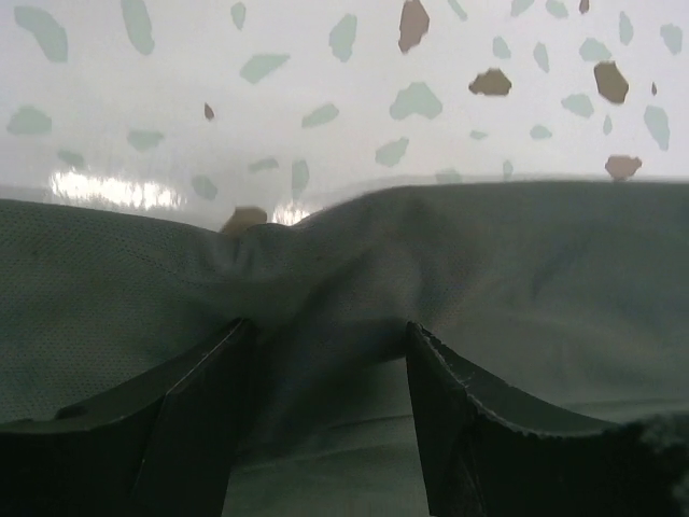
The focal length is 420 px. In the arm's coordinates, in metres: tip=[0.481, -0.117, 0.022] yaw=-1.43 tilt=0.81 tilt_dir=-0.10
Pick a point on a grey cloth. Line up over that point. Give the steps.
Grey cloth: at (553, 282)
Going straight down, the gripper lands at: (326, 329)
Error right in the image ≈ 0.098 m
Error up in the image ≈ 0.015 m
Image right, in the arm's axes = (cos(yaw), sin(yaw)) = (cos(-1.43), sin(-1.43)) = (0.140, -0.990)
Image up, in the arm's axes = (-sin(yaw), cos(yaw)) = (0.990, 0.140)
Move = error right × image right + error up × image up = 0.098 × (0.140, -0.990) + 0.015 × (0.990, 0.140) = (0.029, -0.095) m
Goal = tip + move = (0.481, -0.117) + (0.029, -0.095) = (0.510, -0.212) m
Length of the move = √(0.029² + (-0.095)²) = 0.099 m
Lined up already (within 0.02 m)? 0.099 ≥ 0.02, so no
